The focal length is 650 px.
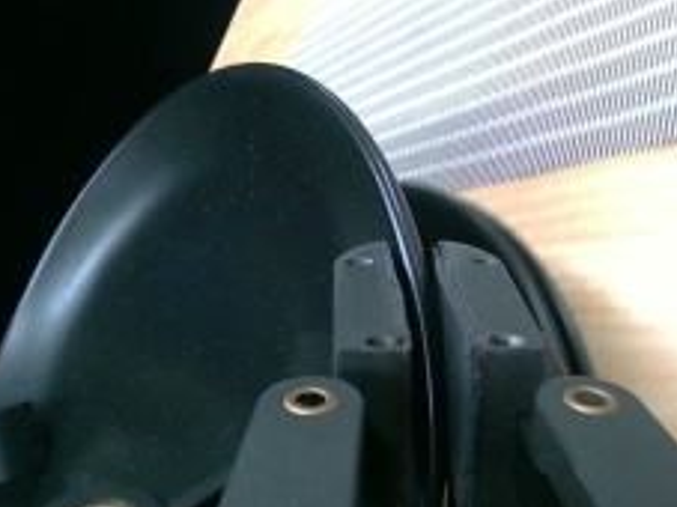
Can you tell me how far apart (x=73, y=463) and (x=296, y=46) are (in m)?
0.298

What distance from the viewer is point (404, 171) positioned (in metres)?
0.262

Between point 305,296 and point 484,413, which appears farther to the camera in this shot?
point 305,296

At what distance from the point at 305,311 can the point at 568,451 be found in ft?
0.355

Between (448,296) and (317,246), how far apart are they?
0.264ft

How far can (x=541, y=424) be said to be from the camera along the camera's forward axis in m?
0.066

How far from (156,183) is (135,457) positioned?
0.298ft

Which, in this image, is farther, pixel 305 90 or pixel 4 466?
pixel 4 466

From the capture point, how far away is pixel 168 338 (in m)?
0.203

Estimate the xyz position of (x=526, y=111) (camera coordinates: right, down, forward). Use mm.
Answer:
(64, -48, 218)

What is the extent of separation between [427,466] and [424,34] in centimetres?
25.3

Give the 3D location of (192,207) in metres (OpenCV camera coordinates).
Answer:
(-0.047, -0.015, 0.212)

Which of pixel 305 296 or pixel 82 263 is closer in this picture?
pixel 305 296

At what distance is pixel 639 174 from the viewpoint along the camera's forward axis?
17.1 cm

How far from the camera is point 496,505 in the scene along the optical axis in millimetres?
76

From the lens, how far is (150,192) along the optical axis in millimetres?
228

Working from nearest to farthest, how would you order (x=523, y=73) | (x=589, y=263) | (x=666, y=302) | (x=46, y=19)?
(x=666, y=302), (x=589, y=263), (x=523, y=73), (x=46, y=19)

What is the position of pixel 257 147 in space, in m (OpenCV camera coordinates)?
(-0.023, -0.030, 0.186)

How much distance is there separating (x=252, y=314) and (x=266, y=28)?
0.363 metres

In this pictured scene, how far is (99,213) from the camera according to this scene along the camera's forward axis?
9.44 inches

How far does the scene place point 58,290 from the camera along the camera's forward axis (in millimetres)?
241

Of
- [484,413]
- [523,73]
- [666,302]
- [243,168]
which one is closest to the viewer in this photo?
[484,413]

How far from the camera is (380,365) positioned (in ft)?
0.247
